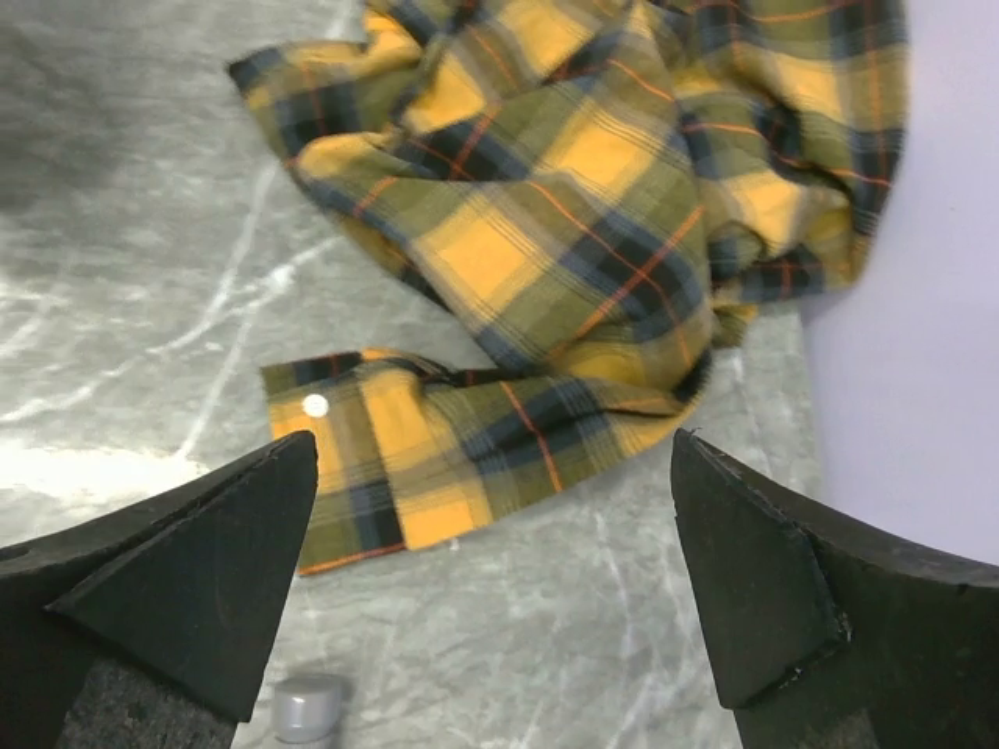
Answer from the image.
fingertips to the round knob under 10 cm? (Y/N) N
